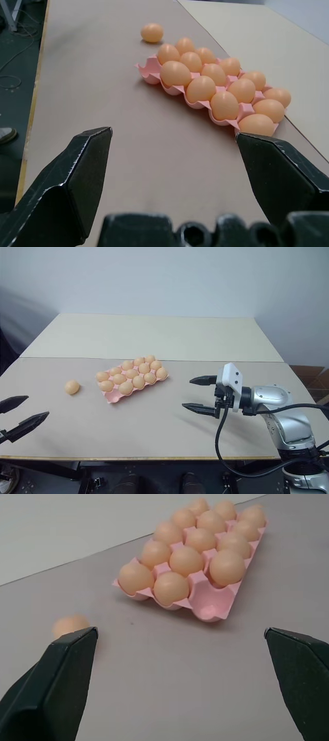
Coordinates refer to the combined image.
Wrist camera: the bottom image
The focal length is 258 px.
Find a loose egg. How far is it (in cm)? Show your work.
Position in the image: (71, 626)
Edges: (52, 631), (86, 618)
Span in the image = sqrt((86 - 52)^2 + (631 - 618)^2) = 36 px
True span ≈ 3.5 cm
Depth = focal length * true span / span in the image = 258 * 3.5 / 36 = 25.1 cm
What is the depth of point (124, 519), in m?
0.469
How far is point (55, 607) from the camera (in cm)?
31.5
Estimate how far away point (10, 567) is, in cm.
38.6
